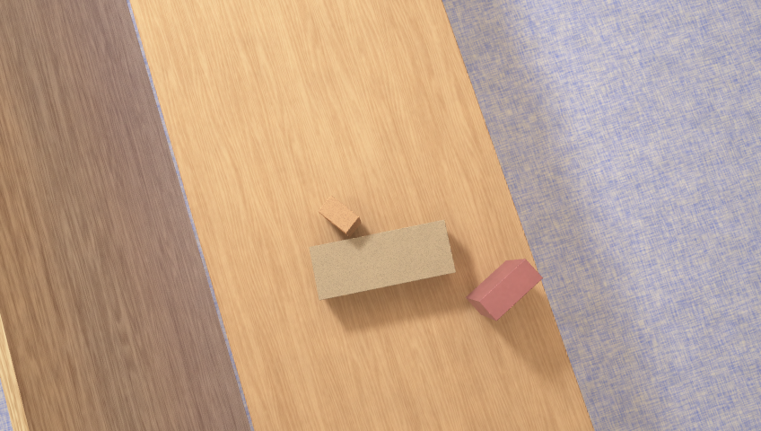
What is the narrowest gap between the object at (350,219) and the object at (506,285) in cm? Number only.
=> 21.9
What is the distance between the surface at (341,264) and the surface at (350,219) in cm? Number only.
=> 7.7
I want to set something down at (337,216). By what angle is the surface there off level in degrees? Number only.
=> 0
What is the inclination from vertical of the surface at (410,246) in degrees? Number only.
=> 90
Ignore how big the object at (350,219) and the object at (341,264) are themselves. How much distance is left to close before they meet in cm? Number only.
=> 0.7
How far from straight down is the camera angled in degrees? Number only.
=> 6
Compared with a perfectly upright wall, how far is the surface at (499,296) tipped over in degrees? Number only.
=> 90
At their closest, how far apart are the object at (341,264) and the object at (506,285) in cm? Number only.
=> 4.8
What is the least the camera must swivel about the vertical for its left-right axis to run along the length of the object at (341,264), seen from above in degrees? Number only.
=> 11
